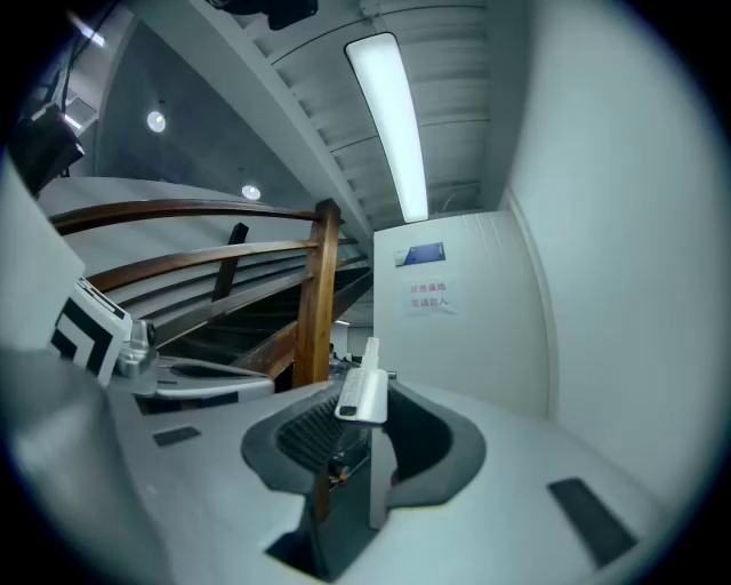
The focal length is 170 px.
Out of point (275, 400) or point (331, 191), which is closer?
point (275, 400)

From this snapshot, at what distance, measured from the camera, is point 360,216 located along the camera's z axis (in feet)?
4.959

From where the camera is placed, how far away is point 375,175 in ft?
4.037

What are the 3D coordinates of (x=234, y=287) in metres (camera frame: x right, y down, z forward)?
(-1.563, -0.098, 1.753)

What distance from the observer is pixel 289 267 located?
262.5 cm

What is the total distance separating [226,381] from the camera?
0.352 feet

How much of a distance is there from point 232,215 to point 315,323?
2.190ft

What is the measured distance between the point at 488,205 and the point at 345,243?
1.243 meters

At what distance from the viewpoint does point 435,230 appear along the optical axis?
93.1 cm

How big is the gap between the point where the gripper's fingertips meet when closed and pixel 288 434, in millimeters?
60

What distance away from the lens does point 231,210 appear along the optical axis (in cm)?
53.2

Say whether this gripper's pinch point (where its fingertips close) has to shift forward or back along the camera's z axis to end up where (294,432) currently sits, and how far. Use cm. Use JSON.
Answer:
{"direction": "back", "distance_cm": 5.2}

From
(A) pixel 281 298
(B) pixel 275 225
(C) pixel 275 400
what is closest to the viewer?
(C) pixel 275 400

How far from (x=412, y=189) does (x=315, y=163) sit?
64.2 cm

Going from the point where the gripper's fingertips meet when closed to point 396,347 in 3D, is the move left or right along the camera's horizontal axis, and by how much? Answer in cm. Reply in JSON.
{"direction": "right", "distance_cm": 15.9}

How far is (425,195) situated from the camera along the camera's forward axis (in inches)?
41.10

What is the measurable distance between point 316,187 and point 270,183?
1.005 metres

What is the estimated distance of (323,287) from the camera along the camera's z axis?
1029mm

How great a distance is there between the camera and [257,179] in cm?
151.7

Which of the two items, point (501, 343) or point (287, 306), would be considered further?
point (287, 306)

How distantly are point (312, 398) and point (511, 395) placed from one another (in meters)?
0.928

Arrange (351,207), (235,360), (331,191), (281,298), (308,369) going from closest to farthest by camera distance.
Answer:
(235,360) → (308,369) → (331,191) → (351,207) → (281,298)

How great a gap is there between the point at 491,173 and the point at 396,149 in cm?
73.7

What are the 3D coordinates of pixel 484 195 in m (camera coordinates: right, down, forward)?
(0.952, -0.806, 1.122)

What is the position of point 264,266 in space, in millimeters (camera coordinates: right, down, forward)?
(-1423, -401, 2179)

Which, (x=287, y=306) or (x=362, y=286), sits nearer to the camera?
(x=287, y=306)

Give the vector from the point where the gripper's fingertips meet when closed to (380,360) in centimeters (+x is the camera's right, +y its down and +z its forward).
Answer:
(8.0, 28.5, 76.1)
